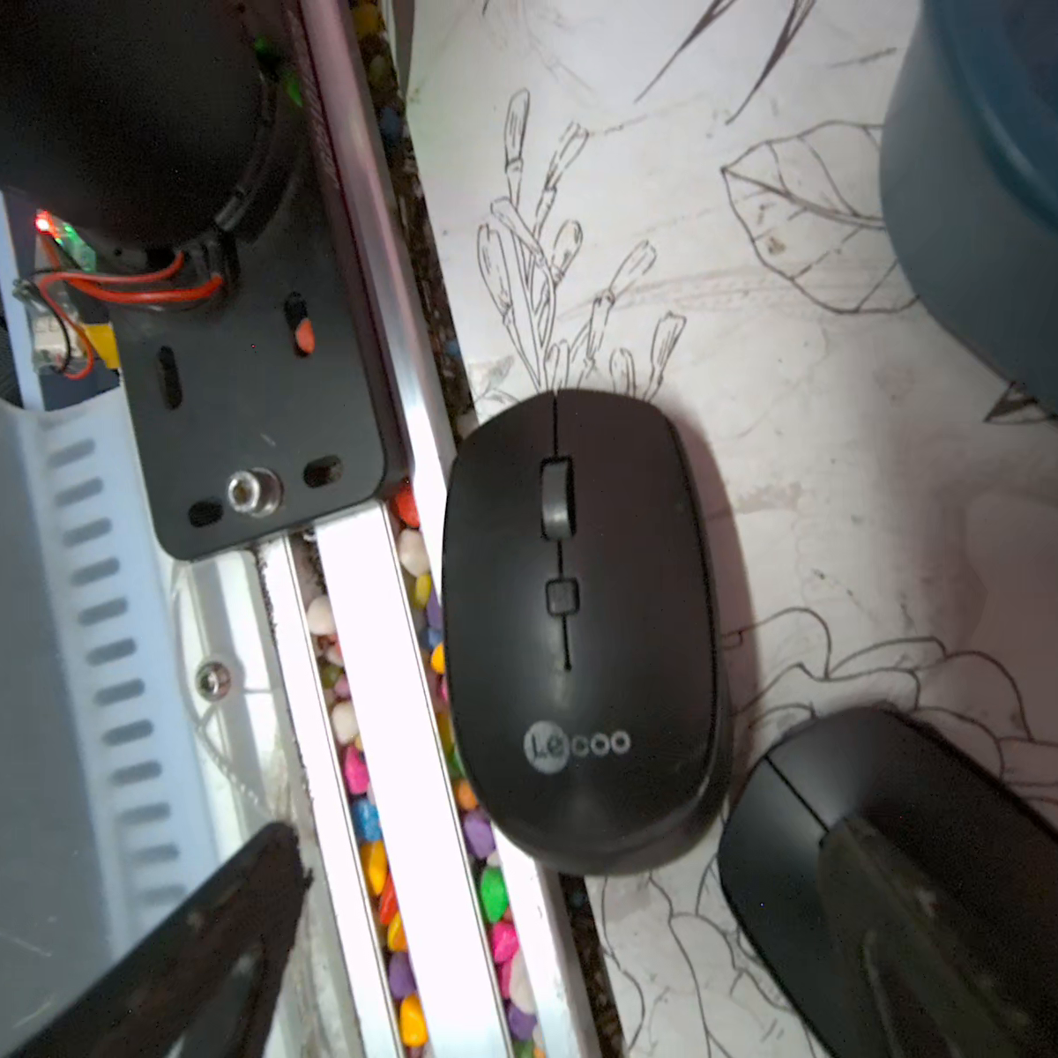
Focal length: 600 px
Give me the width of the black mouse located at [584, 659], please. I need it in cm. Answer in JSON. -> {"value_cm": 5.5}
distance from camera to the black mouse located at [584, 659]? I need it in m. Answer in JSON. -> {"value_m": 0.111}
